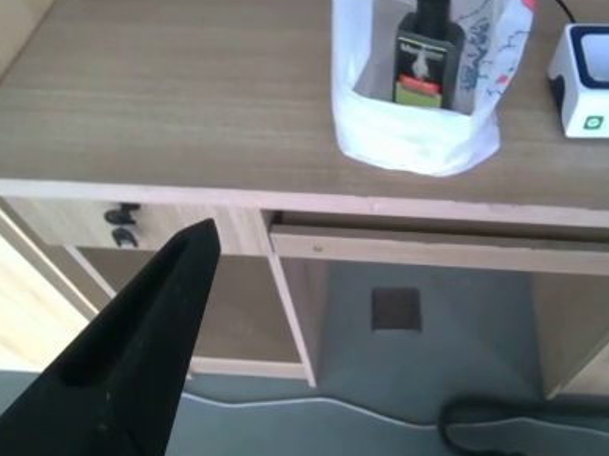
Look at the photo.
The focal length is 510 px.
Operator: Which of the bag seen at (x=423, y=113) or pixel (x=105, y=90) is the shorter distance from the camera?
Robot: bag seen at (x=423, y=113)
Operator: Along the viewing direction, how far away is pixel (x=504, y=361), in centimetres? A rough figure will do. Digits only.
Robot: 112
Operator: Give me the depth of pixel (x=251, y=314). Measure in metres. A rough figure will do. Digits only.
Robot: 1.12
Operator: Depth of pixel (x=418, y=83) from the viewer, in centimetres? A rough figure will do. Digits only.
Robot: 54
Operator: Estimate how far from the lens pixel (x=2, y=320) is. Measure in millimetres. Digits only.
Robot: 934
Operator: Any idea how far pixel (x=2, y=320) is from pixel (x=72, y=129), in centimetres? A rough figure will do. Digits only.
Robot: 49
